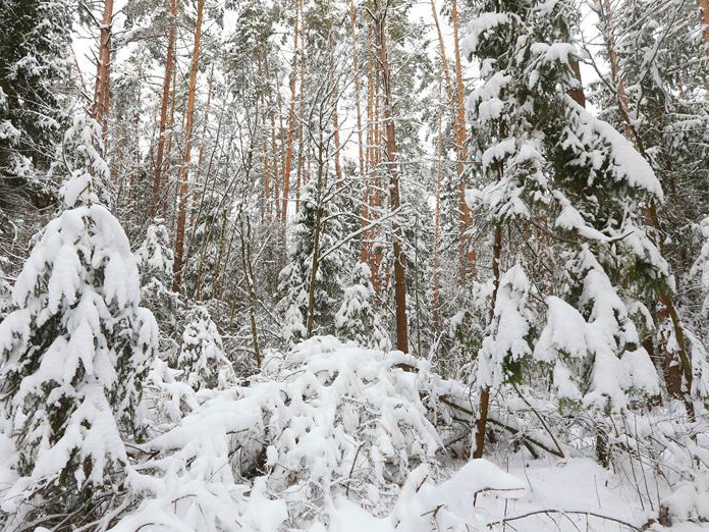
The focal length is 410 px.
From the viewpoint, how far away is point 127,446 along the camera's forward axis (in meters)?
2.62

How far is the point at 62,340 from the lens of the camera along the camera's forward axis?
7.56ft

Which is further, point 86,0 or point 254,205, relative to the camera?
point 254,205

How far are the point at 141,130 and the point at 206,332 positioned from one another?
11319 mm

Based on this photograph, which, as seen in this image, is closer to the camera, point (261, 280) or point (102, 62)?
point (102, 62)

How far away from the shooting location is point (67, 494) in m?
2.25

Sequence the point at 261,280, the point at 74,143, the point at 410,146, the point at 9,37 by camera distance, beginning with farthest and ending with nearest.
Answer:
the point at 410,146 > the point at 261,280 > the point at 9,37 > the point at 74,143

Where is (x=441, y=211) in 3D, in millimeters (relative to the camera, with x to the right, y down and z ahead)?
(3731, -2362, 18379)

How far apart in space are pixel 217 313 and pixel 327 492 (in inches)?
324

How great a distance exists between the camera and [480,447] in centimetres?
406

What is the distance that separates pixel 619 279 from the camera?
13.5ft

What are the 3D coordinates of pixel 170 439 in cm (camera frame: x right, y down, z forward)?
(-127, 120, 263)

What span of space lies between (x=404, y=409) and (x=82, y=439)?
8.58 ft

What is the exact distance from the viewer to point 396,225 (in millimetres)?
7833

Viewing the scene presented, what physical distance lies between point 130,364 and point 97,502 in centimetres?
83

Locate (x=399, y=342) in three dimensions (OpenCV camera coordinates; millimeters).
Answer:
(758, 1345, 7105)

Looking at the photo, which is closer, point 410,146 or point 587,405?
point 587,405

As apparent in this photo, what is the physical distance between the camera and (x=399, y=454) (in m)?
3.41

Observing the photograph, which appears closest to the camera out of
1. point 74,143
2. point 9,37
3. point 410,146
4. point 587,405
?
point 587,405

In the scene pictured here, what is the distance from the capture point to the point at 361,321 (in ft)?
30.5

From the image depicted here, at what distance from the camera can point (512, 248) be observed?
14.5 feet

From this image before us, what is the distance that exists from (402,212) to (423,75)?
10.7 m

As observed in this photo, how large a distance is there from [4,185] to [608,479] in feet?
34.8
